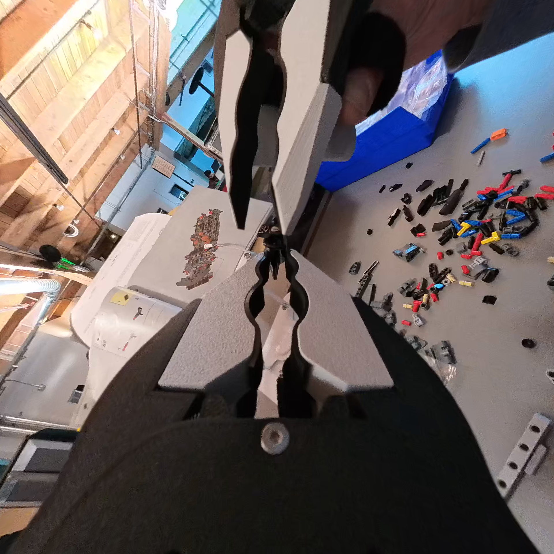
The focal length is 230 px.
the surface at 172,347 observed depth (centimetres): 7.4
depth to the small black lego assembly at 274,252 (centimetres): 13.2
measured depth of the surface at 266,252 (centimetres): 13.0
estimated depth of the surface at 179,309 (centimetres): 36.8
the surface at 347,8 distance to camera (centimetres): 8.3
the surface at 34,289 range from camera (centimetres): 423.2
